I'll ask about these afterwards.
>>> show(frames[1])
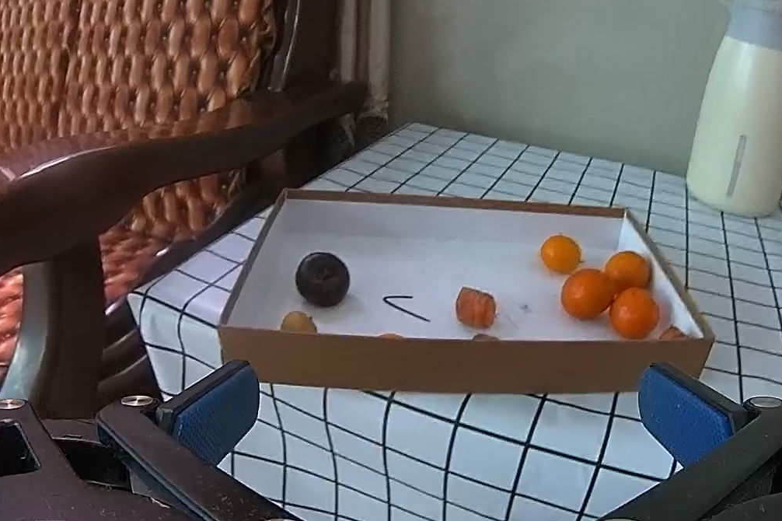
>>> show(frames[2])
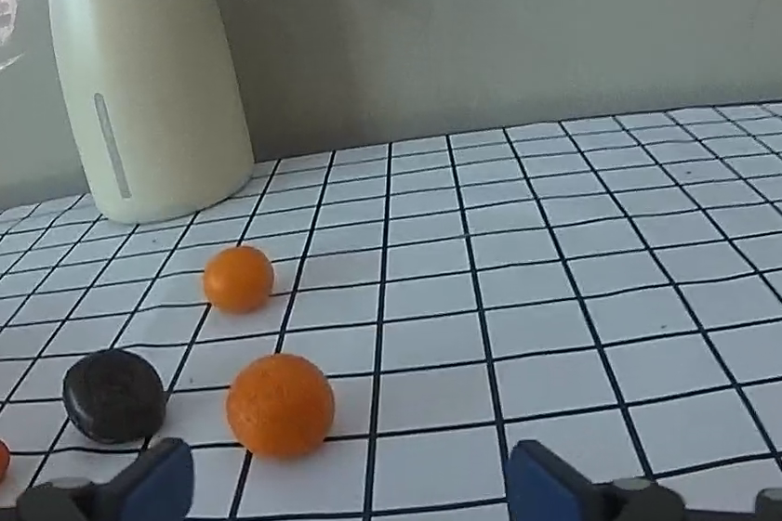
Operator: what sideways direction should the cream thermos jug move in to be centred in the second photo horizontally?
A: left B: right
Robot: B
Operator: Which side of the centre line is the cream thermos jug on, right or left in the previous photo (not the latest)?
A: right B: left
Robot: A
